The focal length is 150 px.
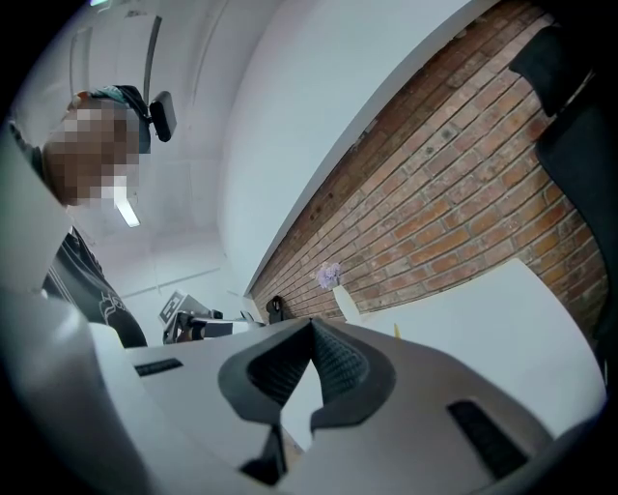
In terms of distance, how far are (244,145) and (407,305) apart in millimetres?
1620

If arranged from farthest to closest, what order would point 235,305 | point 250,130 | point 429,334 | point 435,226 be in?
point 235,305
point 250,130
point 435,226
point 429,334

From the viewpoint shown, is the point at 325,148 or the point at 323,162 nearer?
the point at 325,148

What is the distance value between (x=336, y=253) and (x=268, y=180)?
638 millimetres

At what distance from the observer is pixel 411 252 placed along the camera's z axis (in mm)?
504

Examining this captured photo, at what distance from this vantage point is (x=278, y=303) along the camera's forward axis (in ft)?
4.756

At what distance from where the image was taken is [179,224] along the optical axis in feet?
7.590

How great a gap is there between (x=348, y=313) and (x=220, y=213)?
2571mm

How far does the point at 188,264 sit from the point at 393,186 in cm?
326.1

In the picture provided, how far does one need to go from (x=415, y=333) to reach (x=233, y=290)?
2793 mm

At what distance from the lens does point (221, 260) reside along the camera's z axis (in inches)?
104.21

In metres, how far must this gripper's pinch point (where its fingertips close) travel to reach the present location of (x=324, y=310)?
0.985

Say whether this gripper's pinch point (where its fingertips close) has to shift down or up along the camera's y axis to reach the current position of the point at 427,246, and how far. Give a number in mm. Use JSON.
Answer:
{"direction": "up", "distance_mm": 62}

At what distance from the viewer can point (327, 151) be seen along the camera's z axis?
20.41 inches

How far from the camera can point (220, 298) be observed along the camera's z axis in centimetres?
231.0

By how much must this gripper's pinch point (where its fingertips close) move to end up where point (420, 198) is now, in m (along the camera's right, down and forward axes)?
(0.404, -0.232, 0.330)

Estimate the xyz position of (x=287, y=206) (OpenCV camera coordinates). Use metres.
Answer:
(-0.129, -0.237, 0.800)

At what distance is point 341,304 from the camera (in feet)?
2.210

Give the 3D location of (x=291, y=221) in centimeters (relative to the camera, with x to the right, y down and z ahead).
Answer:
(-12.2, -17.0, 92.3)

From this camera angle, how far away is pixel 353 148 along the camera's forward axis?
0.571 metres

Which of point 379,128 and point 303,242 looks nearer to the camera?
point 379,128

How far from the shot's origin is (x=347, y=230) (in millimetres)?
717

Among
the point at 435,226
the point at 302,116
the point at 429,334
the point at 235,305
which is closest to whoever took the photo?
the point at 429,334

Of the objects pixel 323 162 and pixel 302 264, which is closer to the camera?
pixel 323 162

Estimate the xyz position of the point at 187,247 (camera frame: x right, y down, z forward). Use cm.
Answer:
(-248.1, -2.8, 245.5)

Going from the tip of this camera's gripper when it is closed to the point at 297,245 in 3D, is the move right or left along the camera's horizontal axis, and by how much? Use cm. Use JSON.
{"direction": "left", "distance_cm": 8.3}

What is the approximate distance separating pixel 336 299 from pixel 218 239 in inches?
118.80
